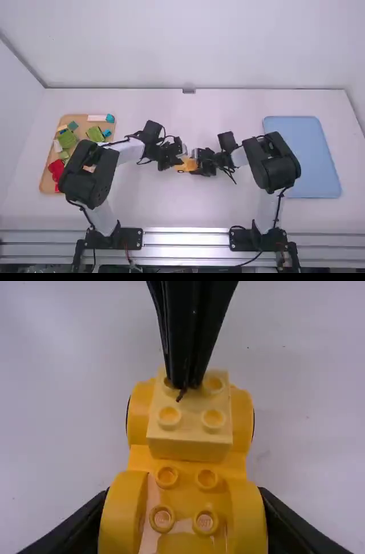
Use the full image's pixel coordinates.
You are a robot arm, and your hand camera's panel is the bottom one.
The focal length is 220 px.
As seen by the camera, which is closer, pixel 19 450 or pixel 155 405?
pixel 155 405

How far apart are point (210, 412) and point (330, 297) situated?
0.214 meters

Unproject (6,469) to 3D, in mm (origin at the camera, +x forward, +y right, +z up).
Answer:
(113, -90, -25)

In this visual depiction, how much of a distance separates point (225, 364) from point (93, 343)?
0.100 metres

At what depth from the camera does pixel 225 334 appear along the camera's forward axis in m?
0.176

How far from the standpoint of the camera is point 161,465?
90 mm

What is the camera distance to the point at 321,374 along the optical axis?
0.156 m

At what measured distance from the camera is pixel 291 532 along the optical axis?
0.061 metres

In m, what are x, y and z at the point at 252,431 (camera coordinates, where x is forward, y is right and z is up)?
(0.101, 0.031, -0.005)

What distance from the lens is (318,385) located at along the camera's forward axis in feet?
0.493

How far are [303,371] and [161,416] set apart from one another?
12.4 centimetres

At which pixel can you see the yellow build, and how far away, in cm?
(139,418), 9.4 cm

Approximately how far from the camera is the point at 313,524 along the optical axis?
0.103 metres

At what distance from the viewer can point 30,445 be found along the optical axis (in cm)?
12.1

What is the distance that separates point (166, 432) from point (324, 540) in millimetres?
55

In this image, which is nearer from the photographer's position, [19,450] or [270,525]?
[270,525]

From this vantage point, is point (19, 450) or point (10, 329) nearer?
point (19, 450)

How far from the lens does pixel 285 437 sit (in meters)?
0.128
